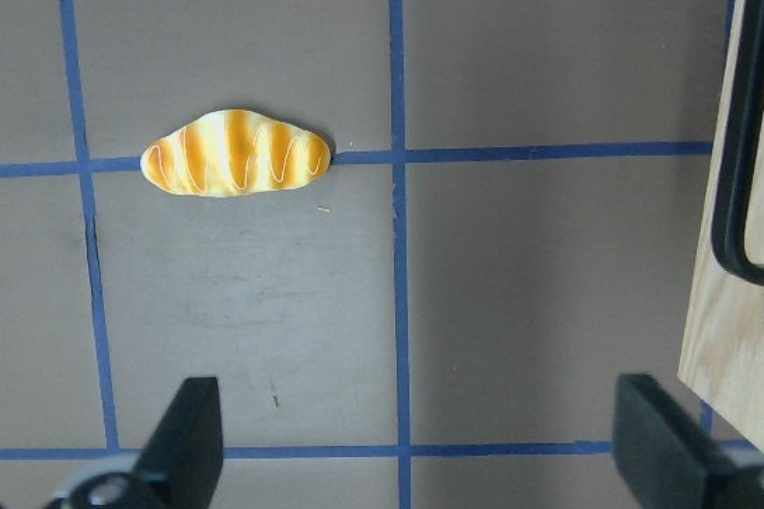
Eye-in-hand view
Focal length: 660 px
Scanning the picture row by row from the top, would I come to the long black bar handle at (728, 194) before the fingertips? yes
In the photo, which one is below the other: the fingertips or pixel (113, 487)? pixel (113, 487)
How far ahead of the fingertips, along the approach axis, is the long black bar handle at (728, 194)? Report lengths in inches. about 4.5 inches
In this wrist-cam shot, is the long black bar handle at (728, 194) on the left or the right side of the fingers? right
